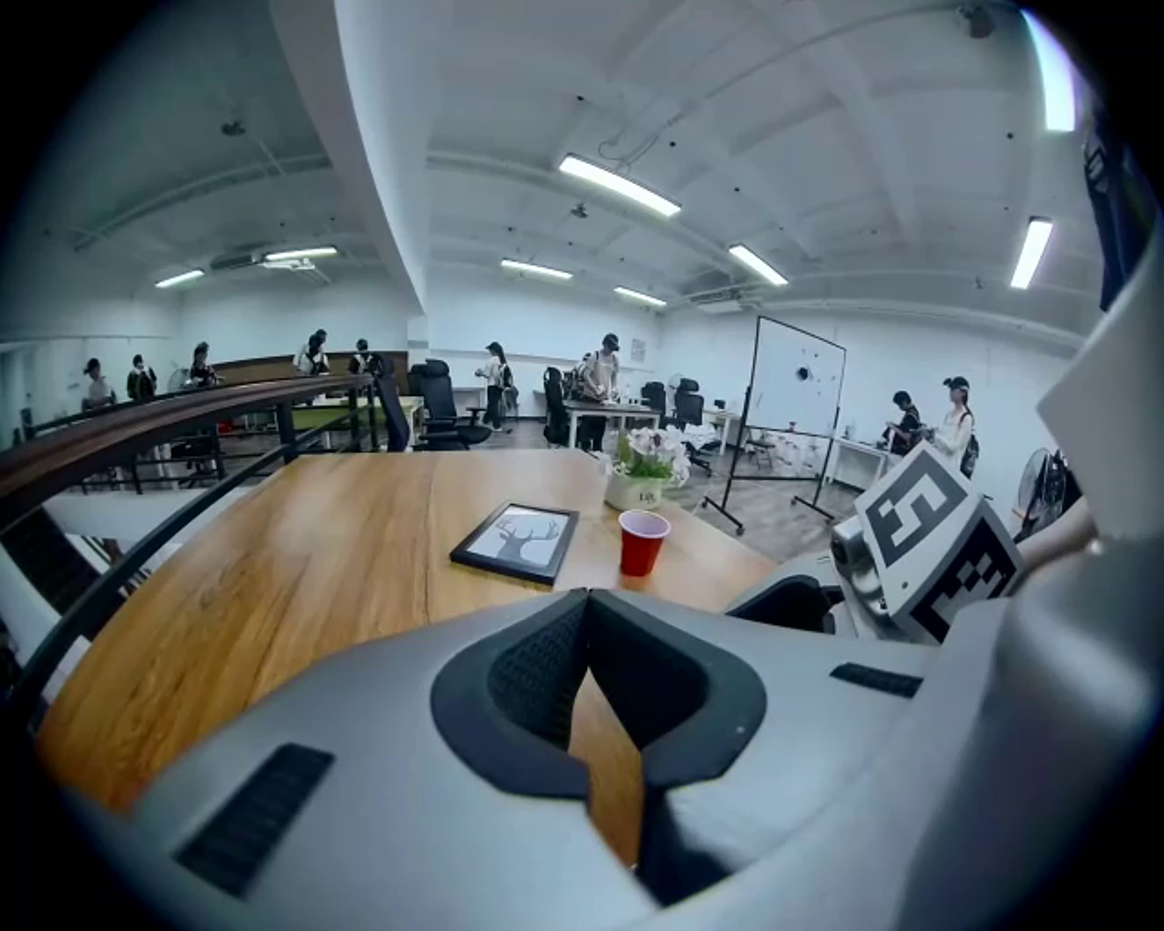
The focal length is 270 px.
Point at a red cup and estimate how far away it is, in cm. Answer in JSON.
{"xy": [637, 548], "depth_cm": 35.7}
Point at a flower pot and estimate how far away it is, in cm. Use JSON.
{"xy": [628, 493], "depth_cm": 57.3}
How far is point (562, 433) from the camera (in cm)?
302.1
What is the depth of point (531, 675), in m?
0.068
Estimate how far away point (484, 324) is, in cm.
502.9
